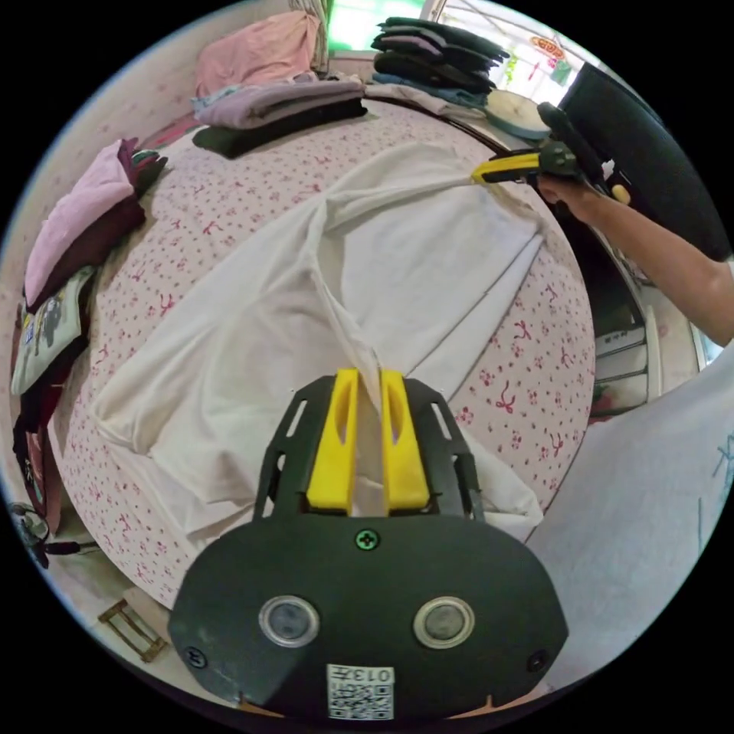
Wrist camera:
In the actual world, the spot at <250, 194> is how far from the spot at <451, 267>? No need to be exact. They're about 274 mm apart.
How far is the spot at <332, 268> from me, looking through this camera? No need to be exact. The depth is 182 mm.
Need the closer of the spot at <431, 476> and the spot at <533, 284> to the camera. The nearer one is the spot at <431, 476>.
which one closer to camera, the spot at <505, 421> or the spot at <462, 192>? Going with the spot at <505, 421>.
